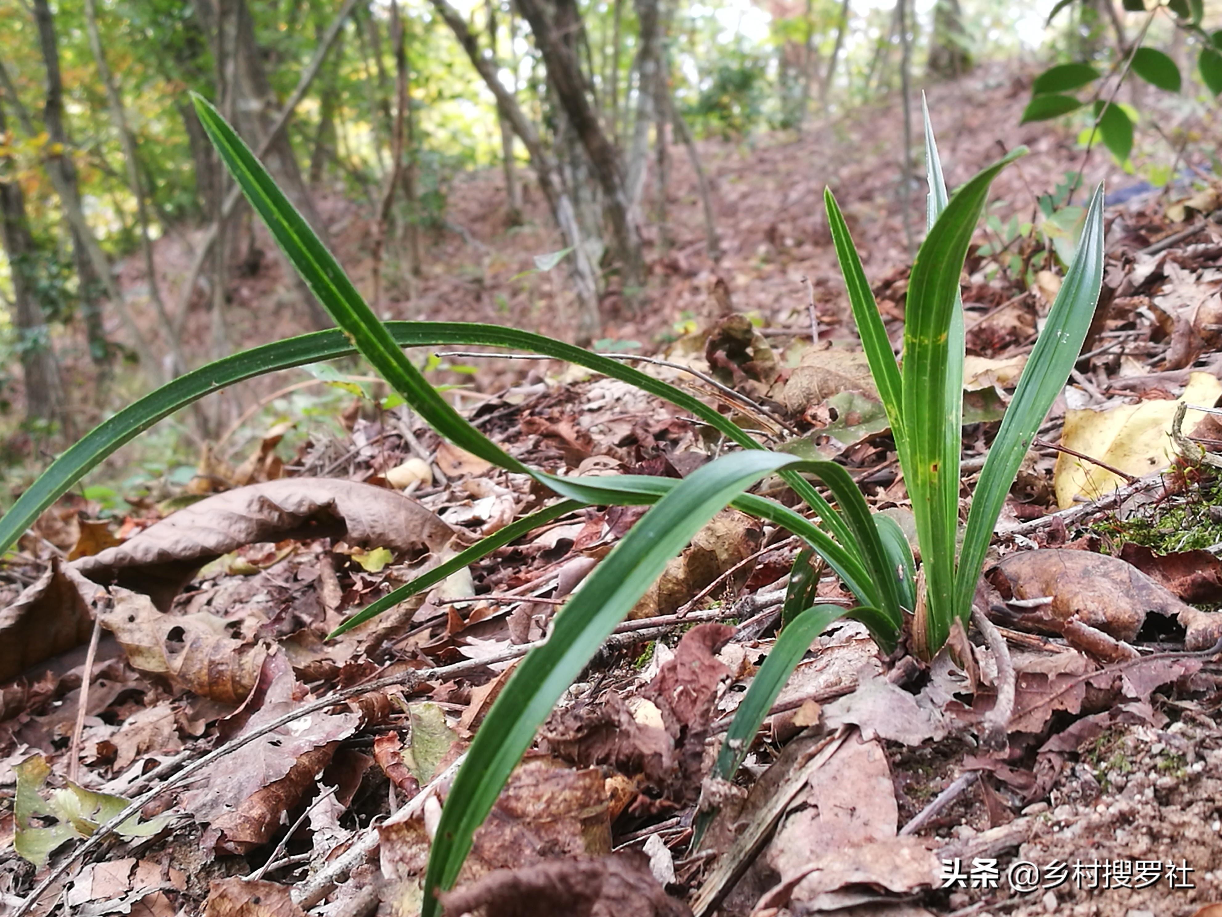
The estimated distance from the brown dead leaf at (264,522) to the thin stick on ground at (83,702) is 81mm.
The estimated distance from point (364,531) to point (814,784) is 197mm.
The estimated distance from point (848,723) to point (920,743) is 15mm.
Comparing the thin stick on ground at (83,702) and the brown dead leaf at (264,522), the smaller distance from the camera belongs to the thin stick on ground.
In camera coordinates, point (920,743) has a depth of 210mm.
